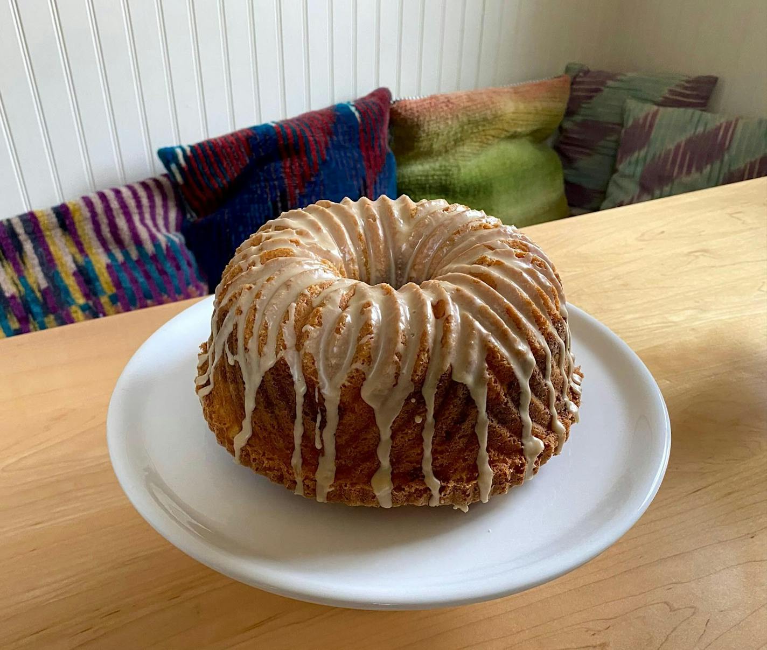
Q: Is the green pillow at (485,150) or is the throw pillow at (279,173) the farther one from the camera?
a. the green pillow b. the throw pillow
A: a
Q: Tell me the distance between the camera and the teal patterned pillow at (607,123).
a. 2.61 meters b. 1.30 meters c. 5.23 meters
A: a
